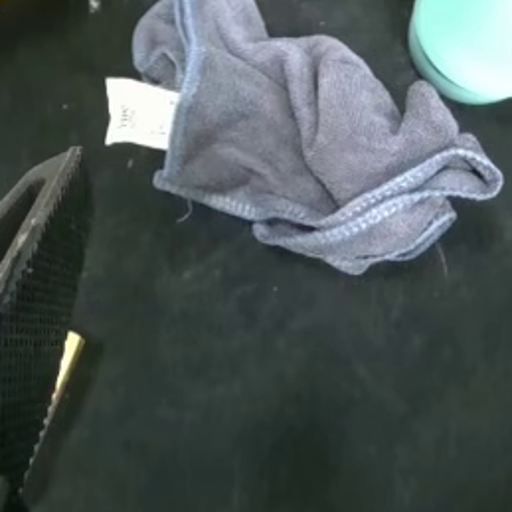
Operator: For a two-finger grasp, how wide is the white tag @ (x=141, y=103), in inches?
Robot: 0.9
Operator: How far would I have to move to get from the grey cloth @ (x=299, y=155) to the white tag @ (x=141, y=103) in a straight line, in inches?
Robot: 2.5
